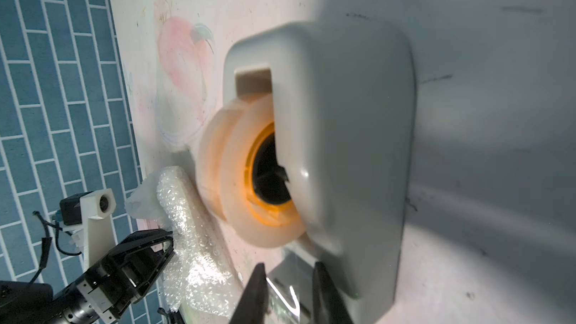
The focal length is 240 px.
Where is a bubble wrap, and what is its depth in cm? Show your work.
Position in the image: (200, 282)
Edge pixels: (156, 189), (212, 313)
Span in the image = √((212 - 156)² + (313 - 189)²) = 136 px
Physical span ≈ 14.3 cm
Depth = focal length · physical span / span in the image = 240 · 14.3 / 136 = 25.2 cm
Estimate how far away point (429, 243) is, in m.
0.092
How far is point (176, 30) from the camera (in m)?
0.267
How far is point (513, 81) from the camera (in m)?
0.068
